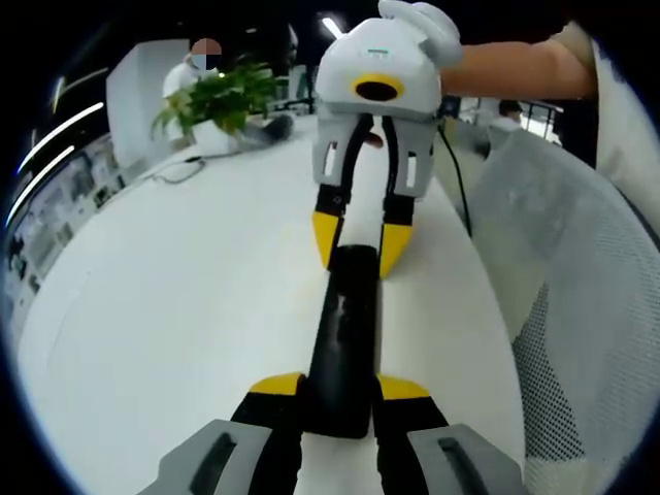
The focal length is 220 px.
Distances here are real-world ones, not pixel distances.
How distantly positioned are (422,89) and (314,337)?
0.582 ft

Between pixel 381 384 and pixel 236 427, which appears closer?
pixel 236 427

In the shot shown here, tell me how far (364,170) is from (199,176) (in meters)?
0.390

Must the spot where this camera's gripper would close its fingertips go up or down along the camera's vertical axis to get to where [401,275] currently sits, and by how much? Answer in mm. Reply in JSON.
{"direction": "up", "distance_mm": 42}

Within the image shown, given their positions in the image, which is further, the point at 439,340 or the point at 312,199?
the point at 312,199

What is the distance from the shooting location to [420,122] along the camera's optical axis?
125mm

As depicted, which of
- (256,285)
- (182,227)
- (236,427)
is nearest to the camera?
(236,427)

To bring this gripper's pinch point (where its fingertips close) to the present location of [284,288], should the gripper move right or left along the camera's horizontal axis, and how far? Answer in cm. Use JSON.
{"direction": "left", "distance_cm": 4.4}

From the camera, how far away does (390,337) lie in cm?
14.4

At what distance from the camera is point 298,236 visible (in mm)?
226

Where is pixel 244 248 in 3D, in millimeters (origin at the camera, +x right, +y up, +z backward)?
(-101, 19, -215)

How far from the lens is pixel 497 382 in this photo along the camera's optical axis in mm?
109

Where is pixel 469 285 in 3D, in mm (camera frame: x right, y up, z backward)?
(117, -18, -173)

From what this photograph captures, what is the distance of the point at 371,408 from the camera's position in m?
0.096

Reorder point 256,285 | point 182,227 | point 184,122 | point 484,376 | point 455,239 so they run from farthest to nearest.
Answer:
point 184,122
point 182,227
point 455,239
point 256,285
point 484,376

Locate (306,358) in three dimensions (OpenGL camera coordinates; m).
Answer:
(-0.022, -0.061, -0.134)

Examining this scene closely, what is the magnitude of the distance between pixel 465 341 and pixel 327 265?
127 mm

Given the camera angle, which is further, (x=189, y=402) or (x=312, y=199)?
(x=312, y=199)

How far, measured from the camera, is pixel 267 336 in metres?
0.145

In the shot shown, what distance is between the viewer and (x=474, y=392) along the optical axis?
10.7 centimetres

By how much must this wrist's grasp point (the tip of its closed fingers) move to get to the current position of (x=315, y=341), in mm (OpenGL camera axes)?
(-14, 1, -12)

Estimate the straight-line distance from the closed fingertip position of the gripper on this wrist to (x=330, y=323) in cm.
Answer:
1.8

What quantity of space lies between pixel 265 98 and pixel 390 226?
2.018ft

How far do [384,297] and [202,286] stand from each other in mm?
166

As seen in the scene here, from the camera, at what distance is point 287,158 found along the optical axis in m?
0.441

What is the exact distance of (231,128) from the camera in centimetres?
45.4

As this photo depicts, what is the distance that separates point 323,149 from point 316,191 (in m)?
0.159
